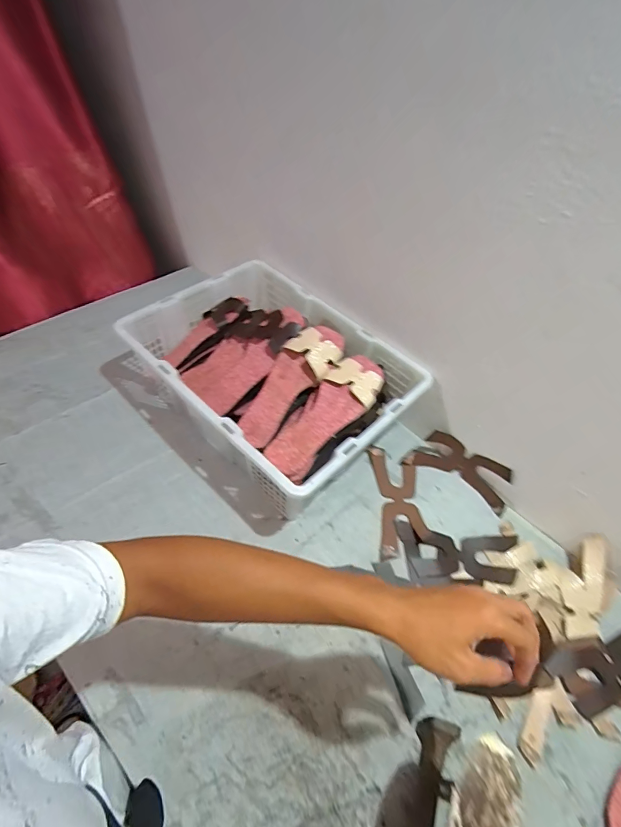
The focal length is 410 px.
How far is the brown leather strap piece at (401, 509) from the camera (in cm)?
74.0
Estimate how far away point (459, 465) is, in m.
0.73
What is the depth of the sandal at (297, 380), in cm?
68.1
